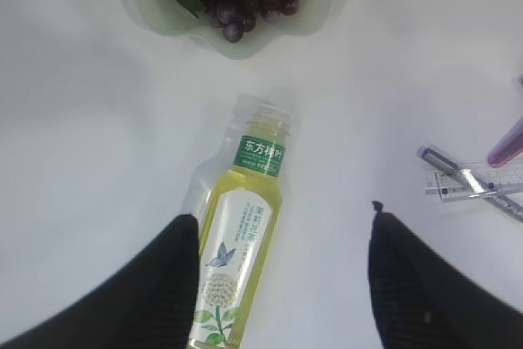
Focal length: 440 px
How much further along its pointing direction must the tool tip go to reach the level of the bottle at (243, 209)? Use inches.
Approx. 8.0 inches
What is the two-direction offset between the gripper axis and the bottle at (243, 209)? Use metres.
Left 0.030 metres and down 0.113 metres
